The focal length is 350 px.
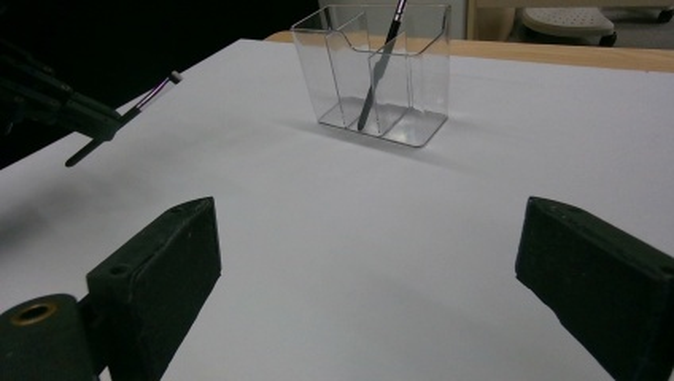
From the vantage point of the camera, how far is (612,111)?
291mm

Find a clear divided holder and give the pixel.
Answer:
(412, 78)

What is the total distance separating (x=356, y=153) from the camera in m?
0.321

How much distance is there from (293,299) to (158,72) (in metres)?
1.333

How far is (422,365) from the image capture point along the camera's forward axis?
177 mm

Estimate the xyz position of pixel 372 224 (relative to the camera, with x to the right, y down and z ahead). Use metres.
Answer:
(0.027, 0.024, 0.253)

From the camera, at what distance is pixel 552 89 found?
33.2 centimetres

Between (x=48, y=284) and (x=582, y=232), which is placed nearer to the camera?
(x=582, y=232)

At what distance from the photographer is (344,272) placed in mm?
229

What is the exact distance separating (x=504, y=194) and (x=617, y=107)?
149 millimetres

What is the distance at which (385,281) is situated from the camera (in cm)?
21.7

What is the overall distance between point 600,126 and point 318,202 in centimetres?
23.9

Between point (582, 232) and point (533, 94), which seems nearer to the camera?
point (582, 232)

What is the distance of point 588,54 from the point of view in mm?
398

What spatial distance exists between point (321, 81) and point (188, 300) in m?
0.280

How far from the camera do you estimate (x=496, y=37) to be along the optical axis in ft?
5.304

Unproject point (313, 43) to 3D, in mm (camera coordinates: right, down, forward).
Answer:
(-19, -129, 299)

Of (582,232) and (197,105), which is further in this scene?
(197,105)
